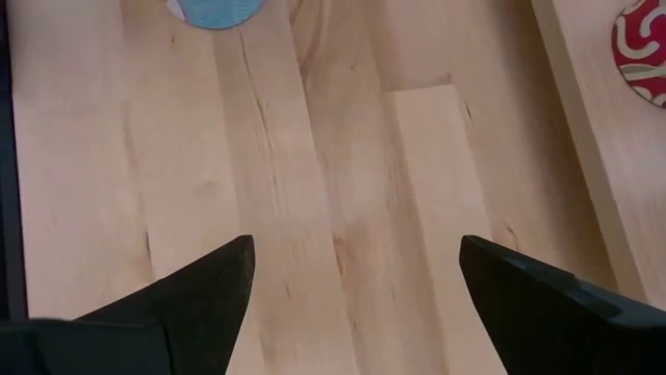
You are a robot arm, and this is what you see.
> How far back from the lens is the spot at column 256, row 296 in millimeters? Tell me briefly.
Close to 173 mm.
> Which lies at a shorter distance from the camera: the spot at column 427, row 341 or the spot at column 549, row 284? Tell me briefly.
It looks like the spot at column 549, row 284 is nearer.
> Which is nearest the camera out of the spot at column 543, row 158 and the spot at column 122, row 278? Tell me briefly.
Going with the spot at column 122, row 278.
> Estimate, in the real 3D scene, the distance from the spot at column 122, row 278 to the spot at column 244, row 219. (Unit: millimeters) Tell me briefly.
They're about 65 mm apart.
> Can you estimate how far the spot at column 427, row 341 is from the spot at column 256, row 296 in millimeters? Tell me briefly.
approx 95 mm
> Find the distance between the spot at column 223, row 47 and the camera. (Unit: millimeters) Tell me briefly.
Close to 192 mm.
